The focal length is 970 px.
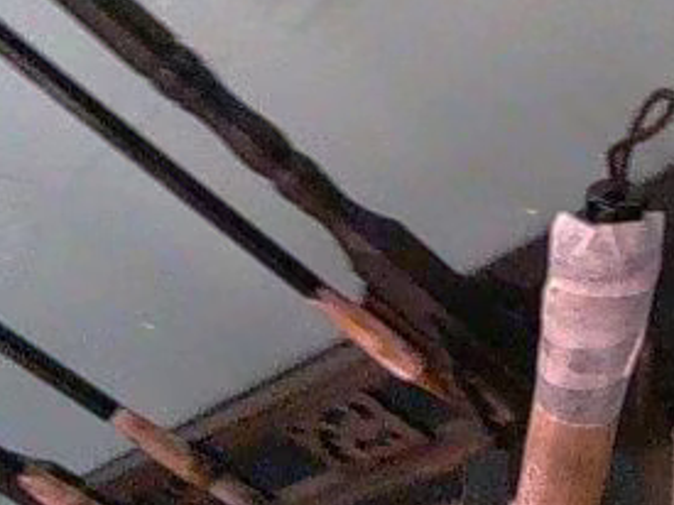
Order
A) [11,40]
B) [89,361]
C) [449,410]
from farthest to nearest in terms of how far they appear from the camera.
1. [89,361]
2. [449,410]
3. [11,40]

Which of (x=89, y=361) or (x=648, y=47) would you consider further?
(x=89, y=361)

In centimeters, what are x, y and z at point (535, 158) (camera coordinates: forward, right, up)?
(45.5, 9.5, 4.5)

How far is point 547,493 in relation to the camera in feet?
0.460

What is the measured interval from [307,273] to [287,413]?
89mm

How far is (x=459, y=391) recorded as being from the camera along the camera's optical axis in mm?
270

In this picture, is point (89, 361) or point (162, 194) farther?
point (89, 361)

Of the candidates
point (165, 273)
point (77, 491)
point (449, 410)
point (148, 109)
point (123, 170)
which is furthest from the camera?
point (165, 273)

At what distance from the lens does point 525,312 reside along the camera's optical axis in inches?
11.50

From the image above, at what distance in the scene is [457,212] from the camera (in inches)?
19.66

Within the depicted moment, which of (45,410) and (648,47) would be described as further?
(45,410)

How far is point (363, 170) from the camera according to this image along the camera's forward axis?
0.500 meters

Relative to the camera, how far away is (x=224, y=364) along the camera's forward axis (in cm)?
67.5

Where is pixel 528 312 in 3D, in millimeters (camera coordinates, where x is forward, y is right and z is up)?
(294, 59, -18)

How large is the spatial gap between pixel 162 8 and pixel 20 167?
171 millimetres

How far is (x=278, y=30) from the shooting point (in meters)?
0.451

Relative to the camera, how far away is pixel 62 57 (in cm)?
51.0

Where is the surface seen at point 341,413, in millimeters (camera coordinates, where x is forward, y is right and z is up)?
(336, 3, -54)

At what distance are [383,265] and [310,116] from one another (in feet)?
0.769

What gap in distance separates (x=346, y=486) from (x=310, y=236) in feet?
0.707

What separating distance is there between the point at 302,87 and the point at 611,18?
156 millimetres

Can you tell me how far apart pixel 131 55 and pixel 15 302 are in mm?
496

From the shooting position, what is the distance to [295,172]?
253mm
